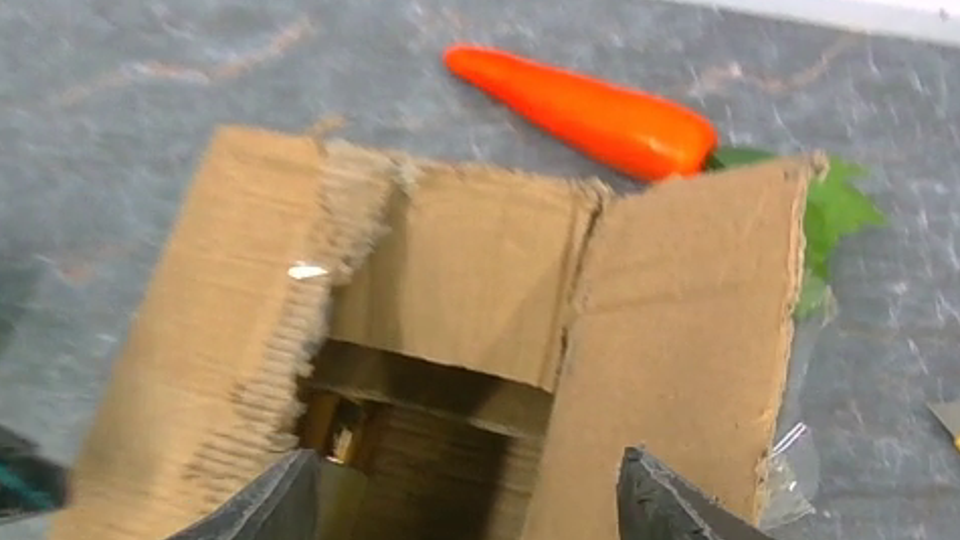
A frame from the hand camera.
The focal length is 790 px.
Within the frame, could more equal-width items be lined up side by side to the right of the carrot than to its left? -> no
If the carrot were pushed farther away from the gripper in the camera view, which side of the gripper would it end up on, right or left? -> right
